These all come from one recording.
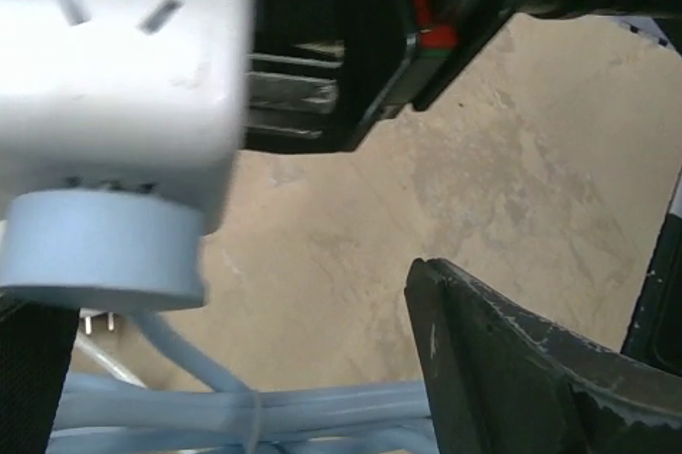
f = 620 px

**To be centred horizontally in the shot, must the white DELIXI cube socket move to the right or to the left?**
Right

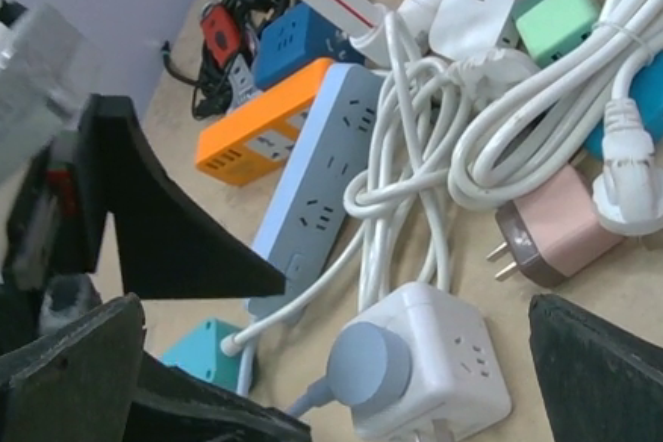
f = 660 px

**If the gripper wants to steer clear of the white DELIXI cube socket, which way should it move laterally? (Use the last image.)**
Left

